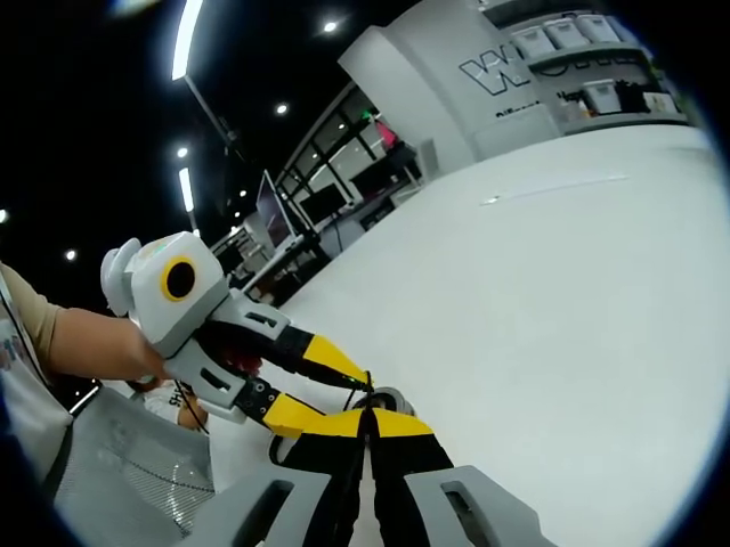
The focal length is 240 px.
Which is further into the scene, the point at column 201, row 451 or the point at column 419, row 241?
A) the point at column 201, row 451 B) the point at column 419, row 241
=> B
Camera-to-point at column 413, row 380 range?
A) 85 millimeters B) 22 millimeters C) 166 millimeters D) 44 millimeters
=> C
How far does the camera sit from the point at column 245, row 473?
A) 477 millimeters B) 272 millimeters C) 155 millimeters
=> C
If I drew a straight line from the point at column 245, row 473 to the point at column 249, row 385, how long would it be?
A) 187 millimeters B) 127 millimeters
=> B
